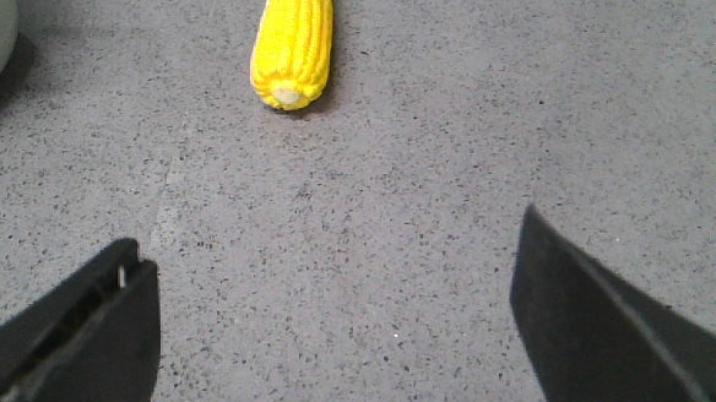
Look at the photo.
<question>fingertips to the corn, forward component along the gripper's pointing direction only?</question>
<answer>265 mm</answer>
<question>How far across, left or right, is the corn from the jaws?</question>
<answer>left by 24 mm</answer>
